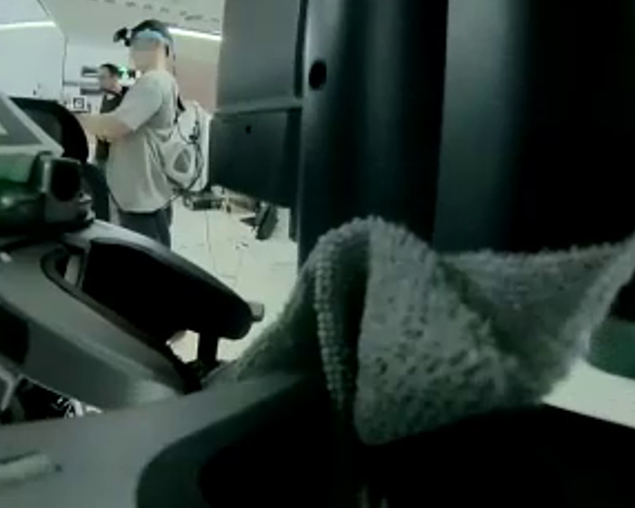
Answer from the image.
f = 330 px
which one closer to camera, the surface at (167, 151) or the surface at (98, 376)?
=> the surface at (98, 376)
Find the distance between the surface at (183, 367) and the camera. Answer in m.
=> roughly 0.12 m
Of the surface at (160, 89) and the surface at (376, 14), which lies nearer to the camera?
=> the surface at (376, 14)
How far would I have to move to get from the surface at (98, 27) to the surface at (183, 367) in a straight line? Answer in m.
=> roughly 5.29 m
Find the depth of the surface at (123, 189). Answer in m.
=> roughly 1.34 m
